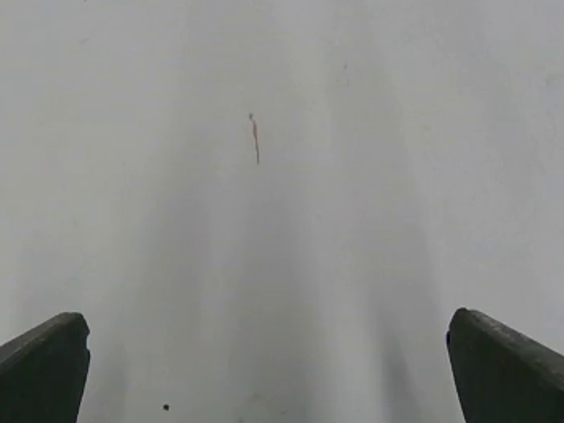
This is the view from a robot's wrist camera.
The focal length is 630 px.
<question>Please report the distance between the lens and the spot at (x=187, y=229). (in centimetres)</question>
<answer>Around 24.3 cm.</answer>
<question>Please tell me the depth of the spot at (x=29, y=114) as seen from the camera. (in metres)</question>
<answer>Around 0.283 m.</answer>
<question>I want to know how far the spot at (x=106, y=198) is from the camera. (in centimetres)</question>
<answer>Around 25.4 cm.</answer>
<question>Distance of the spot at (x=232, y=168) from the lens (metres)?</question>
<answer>Around 0.256 m.</answer>
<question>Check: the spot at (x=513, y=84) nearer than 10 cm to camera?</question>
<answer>Nope.</answer>
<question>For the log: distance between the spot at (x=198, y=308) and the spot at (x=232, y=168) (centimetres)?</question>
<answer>Around 6.2 cm.</answer>
